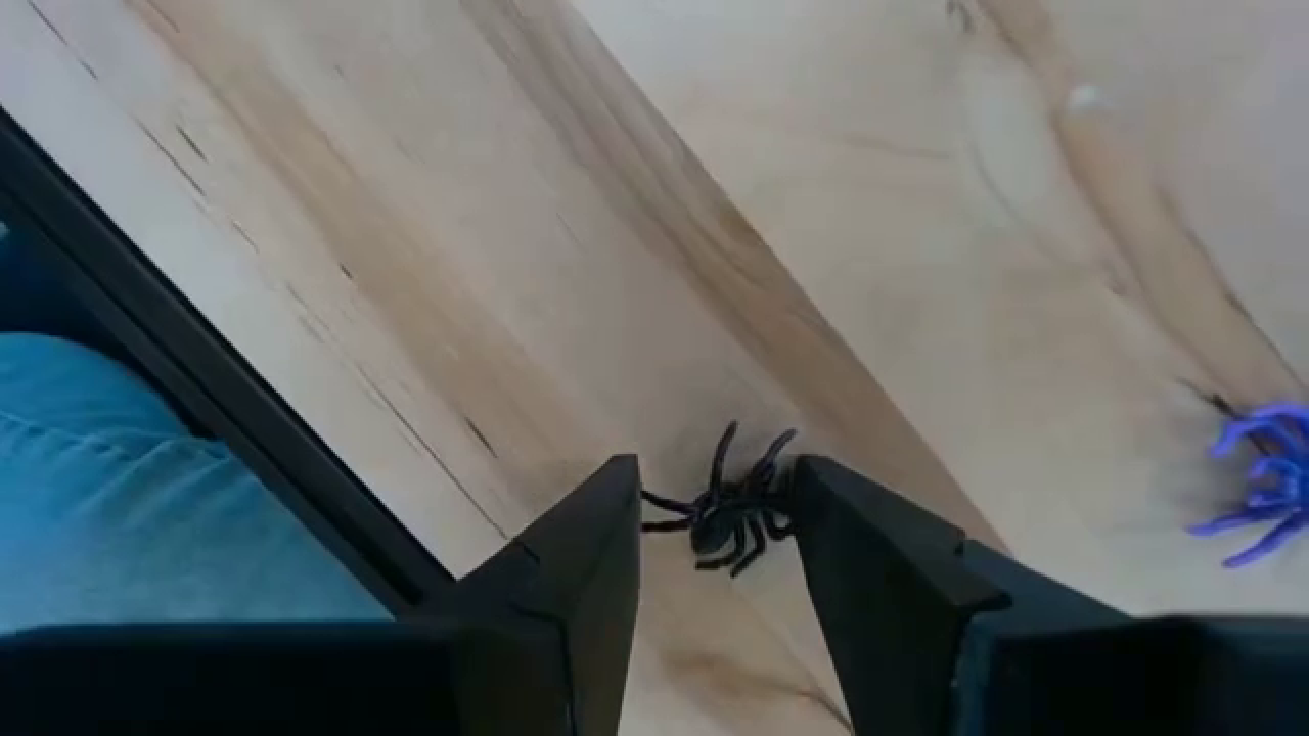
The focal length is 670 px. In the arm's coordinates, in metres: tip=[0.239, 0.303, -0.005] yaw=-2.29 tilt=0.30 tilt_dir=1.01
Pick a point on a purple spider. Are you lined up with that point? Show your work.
Purple spider: pixel (1275, 426)
Going straight down, the gripper lands at: (733, 470)
Error right in the picture ~ 0.073 m
Error up in the picture ~ 0.018 m
Picture right, in the arm's axes = (cos(yaw), sin(yaw)) = (cos(-2.29), sin(-2.29)) = (-0.659, -0.752)
Picture up, in the arm's axes = (-sin(yaw), cos(yaw)) = (0.752, -0.659)
Move = error right * picture right + error up * picture up = 0.073 * (-0.659, -0.752) + 0.018 * (0.752, -0.659) = (-0.035, -0.067) m
New position = tip + move = (0.239, 0.303) + (-0.035, -0.067) = (0.204, 0.236) m
Length of the move = sqrt((-0.035)**2 + (-0.067)**2) = 0.076 m
Lined up (within 0.02 m)? 0.076 >= 0.02, so no
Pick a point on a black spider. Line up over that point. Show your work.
Black spider: pixel (739, 508)
Going straight down, the gripper lands at: (733, 470)
Error right in the picture ~ 0.002 m
Error up in the picture ~ -0.008 m
Picture right, in the arm's axes = (cos(yaw), sin(yaw)) = (cos(-2.29), sin(-2.29)) = (-0.659, -0.752)
Picture up, in the arm's axes = (-sin(yaw), cos(yaw)) = (0.752, -0.659)
Move = error right * picture right + error up * picture up = 0.002 * (-0.659, -0.752) + (-0.008) * (0.752, -0.659) = (-0.007, 0.004) m
New position = tip + move = (0.239, 0.303) + (-0.007, 0.004) = (0.232, 0.307) m
Length of the move = sqrt((-0.007)**2 + 0.004**2) = 0.008 m
Lined up already (within 0.02 m)? 0.008 < 0.02, so yes
